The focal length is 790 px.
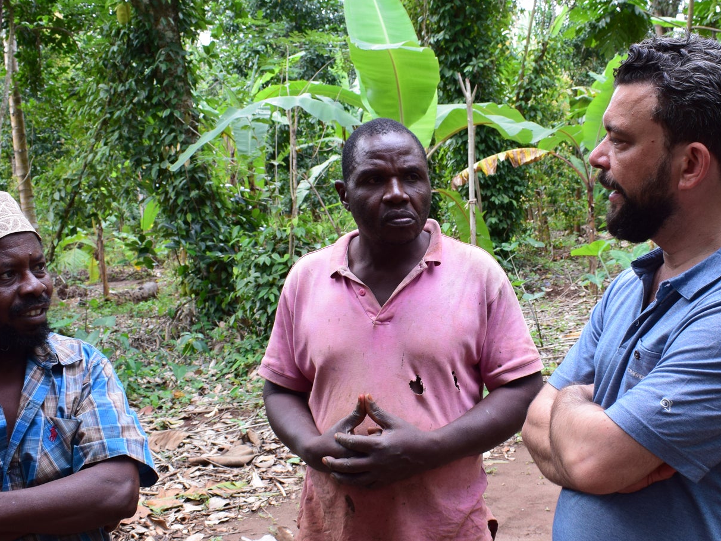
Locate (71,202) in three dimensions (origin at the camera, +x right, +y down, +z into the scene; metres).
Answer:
(-3.08, -0.73, 8.39)

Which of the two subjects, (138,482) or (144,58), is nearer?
(138,482)

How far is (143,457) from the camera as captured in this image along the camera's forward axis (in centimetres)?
190

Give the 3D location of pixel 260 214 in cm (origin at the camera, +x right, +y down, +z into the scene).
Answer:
(-107, -59, 840)

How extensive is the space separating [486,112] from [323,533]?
401 cm

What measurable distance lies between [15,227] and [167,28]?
6487 mm

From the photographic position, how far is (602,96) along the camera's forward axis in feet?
19.7

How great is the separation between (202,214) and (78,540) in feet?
21.1

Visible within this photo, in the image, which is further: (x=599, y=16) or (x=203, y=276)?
(x=599, y=16)

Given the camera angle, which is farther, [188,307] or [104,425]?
[188,307]

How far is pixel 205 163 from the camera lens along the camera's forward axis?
8023 mm

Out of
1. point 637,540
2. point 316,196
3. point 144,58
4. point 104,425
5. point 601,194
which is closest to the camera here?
point 637,540

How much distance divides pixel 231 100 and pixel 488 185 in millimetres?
4223

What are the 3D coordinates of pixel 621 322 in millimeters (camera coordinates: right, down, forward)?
(576, 115, 1757)

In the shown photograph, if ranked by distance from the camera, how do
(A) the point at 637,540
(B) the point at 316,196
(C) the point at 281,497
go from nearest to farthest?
(A) the point at 637,540 → (C) the point at 281,497 → (B) the point at 316,196

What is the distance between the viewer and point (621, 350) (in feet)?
5.54

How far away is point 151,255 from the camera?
8797 millimetres

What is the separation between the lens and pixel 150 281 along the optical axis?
14151 mm

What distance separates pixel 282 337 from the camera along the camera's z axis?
7.21 feet

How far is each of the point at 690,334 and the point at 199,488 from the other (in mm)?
3858

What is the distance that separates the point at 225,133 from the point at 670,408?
676cm

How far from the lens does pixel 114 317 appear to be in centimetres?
855

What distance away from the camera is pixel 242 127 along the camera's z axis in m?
7.29
